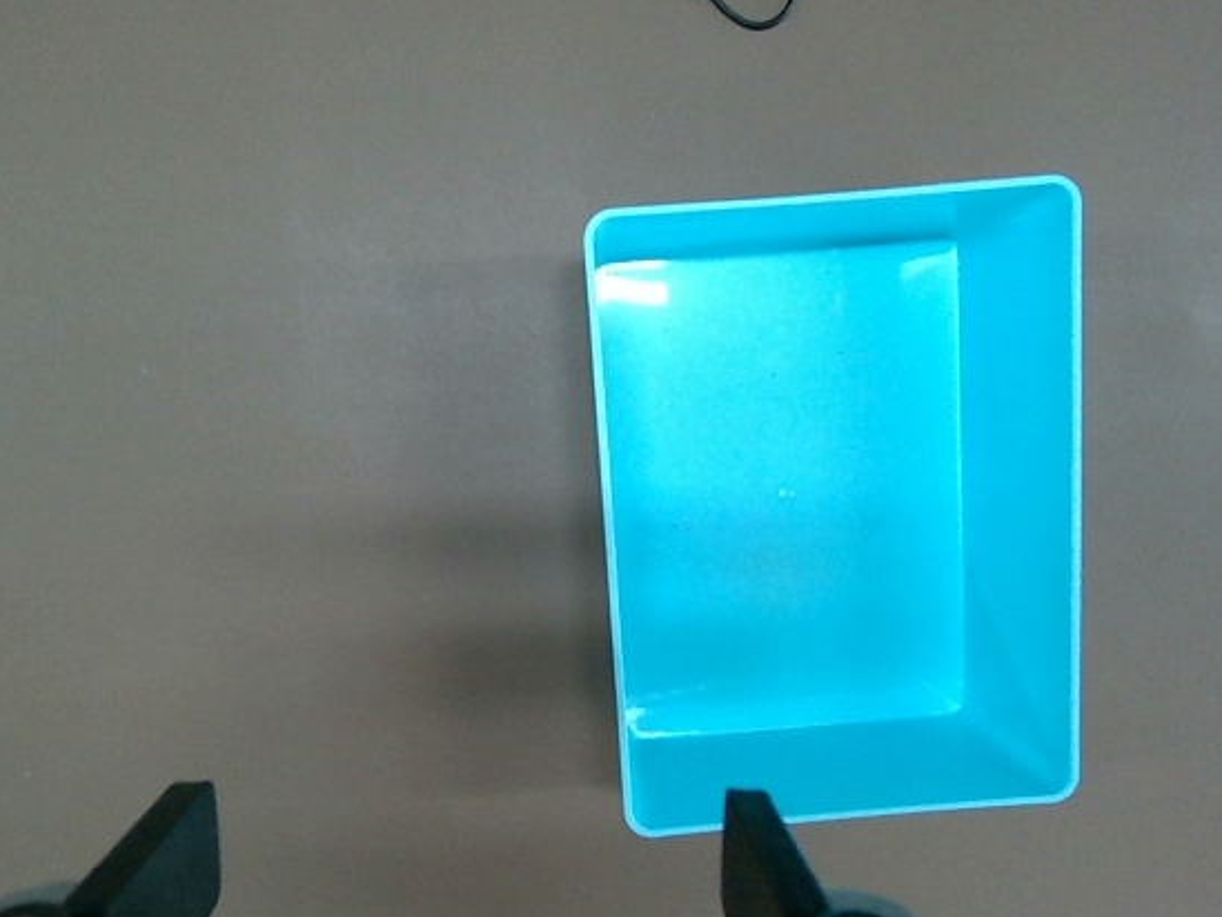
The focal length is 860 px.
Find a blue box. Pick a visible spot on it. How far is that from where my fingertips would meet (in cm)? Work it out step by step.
Where the fingertips would meet: pixel (478, 811), depth ≈ 16.4 cm
Blue box: pixel (838, 372), depth ≈ 52.2 cm
Ahead = object depth - fingertip depth = 52.2 - 16.4 = 35.8 cm
Right of the fingertips ≈ 19.4 cm
Down from the fingertips ≈ -13.6 cm
Straight-line distance = sqrt(ahead^2 + right^2 + down^2) = sqrt(35.8^2 + 19.4^2 + (-13.6)^2) = 42.9 cm
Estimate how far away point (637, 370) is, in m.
0.52
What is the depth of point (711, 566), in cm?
53.4
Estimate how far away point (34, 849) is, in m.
0.55
